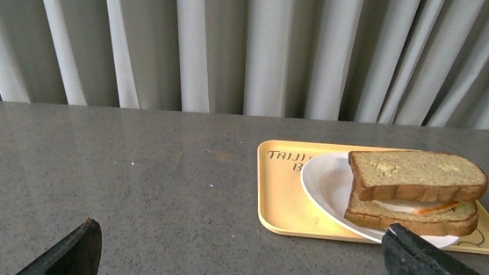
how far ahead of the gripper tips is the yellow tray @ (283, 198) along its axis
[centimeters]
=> Approximately 32.3 centimeters
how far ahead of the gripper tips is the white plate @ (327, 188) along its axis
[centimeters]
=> Approximately 32.1 centimeters
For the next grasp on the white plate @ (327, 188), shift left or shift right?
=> Right
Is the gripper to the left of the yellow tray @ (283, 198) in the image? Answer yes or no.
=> Yes
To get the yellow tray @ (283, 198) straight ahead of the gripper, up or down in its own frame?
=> Down
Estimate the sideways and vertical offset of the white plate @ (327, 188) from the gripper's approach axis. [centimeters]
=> 15.6 centimeters right, 20.8 centimeters down
